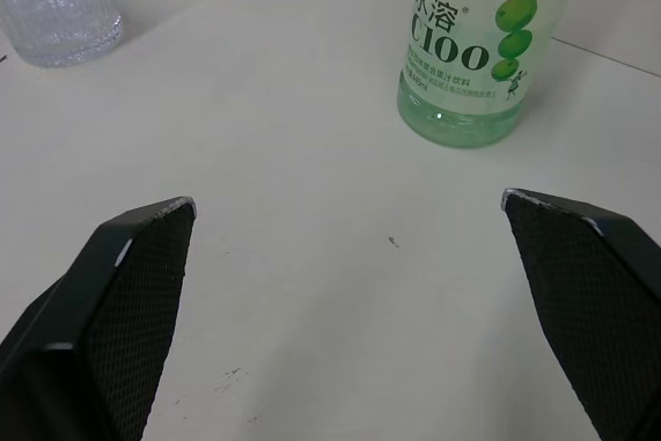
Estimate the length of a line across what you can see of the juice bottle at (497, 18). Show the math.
Real span ≈ 5.7 cm
Edge pixels: (414, 4), (553, 28)
Span in pixels = √((553 − 414)² + (28 − 4)²) = 141 px
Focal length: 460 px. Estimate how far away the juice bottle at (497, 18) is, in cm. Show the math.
Distance = focal length × real span / span in pixels = 460 × 5.7 / 141 = 18.6 cm
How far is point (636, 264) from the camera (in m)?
0.064
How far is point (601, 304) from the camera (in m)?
0.069
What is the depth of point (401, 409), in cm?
14.3
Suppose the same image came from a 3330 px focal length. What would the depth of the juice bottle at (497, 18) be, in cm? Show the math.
Distance = focal length × real span / span in pixels = 3330 × 5.7 / 141 = 134.6 cm
